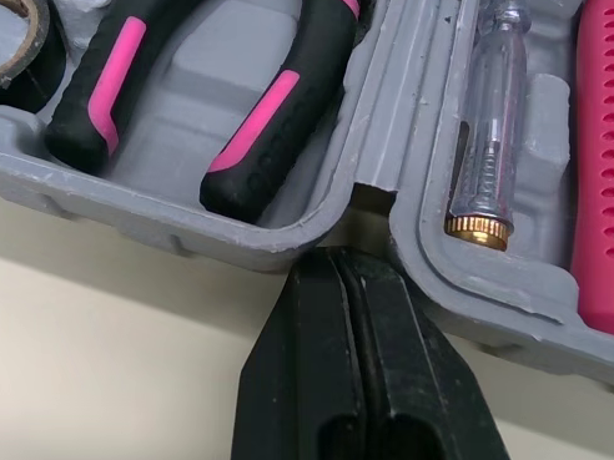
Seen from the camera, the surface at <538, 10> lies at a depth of 12.1 centimeters.
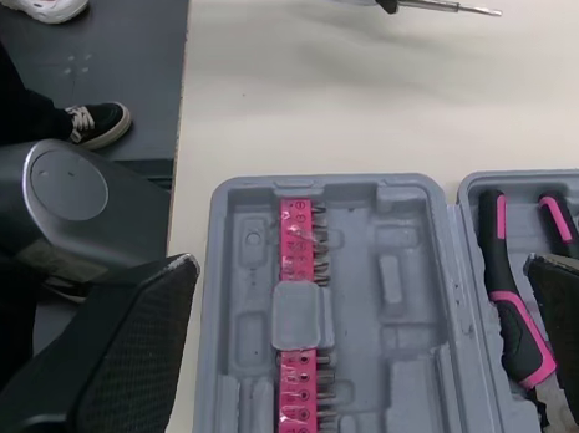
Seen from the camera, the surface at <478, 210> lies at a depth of 24.7 centimeters.
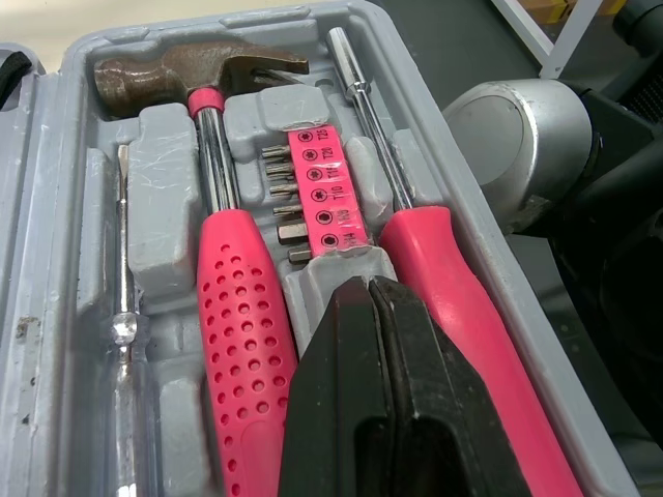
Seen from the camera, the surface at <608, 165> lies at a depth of 21.7 centimeters.
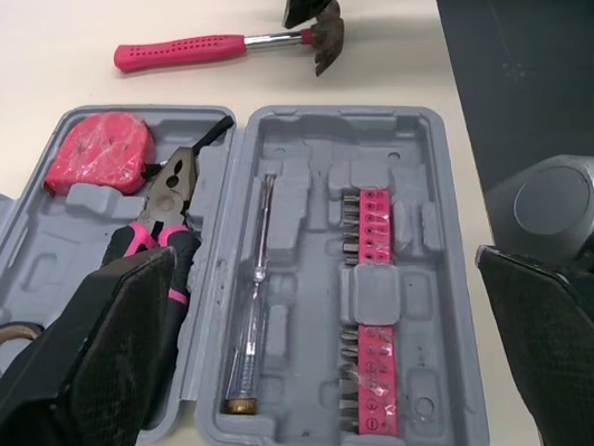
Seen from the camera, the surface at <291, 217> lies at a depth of 23.5 centimeters.
